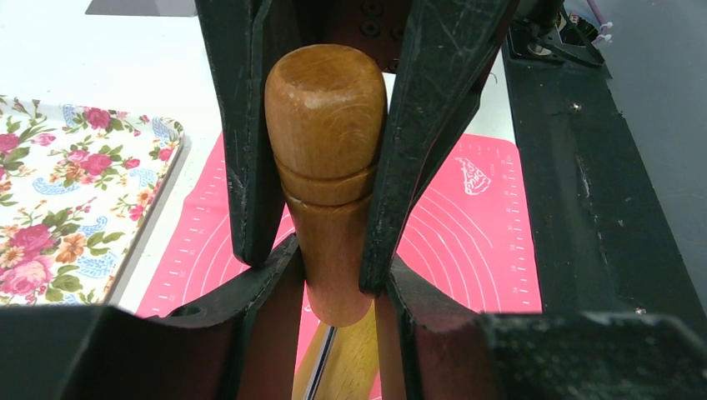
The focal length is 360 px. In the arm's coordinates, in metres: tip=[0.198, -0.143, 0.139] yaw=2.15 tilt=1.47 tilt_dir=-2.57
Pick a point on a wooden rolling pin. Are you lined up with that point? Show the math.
Wooden rolling pin: pixel (325, 87)
Going straight down, the gripper lands at: (329, 329)
Gap right in the image ≈ -0.007 m
Gap up in the image ≈ -0.007 m (measured parallel to the ground, though from here the point appears above the landing spot)
Image right, in the arm's axes = (cos(yaw), sin(yaw)) = (cos(2.15), sin(2.15)) = (-0.547, 0.837)
Image up, in the arm's axes = (-sin(yaw), cos(yaw)) = (-0.837, -0.547)
Move = gap right * image right + gap up * image up = -0.007 * (-0.547, 0.837) + (-0.007) * (-0.837, -0.547) = (0.010, -0.002) m
Target = tip + move = (0.198, -0.143) + (0.010, -0.002) = (0.208, -0.145) m
Length of the move = sqrt(0.010^2 + (-0.002)^2) = 0.010 m
Lined up (within 0.02 m)? 0.010 < 0.02, so yes
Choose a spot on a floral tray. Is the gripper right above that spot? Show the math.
Floral tray: pixel (87, 156)
Going straight down, the gripper lands at: (329, 329)
Gap right in the image ≈ -0.230 m
Gap up in the image ≈ 0.146 m
Image right, in the arm's axes = (cos(yaw), sin(yaw)) = (cos(2.15), sin(2.15)) = (-0.547, 0.837)
Image up, in the arm's axes = (-sin(yaw), cos(yaw)) = (-0.837, -0.547)
Move = gap right * image right + gap up * image up = -0.230 * (-0.547, 0.837) + 0.146 * (-0.837, -0.547) = (0.004, -0.272) m
Target = tip + move = (0.198, -0.143) + (0.004, -0.272) = (0.202, -0.415) m
Length of the move = sqrt(0.004^2 + (-0.272)^2) = 0.272 m
Lined up (within 0.02 m)? 0.272 >= 0.02, so no
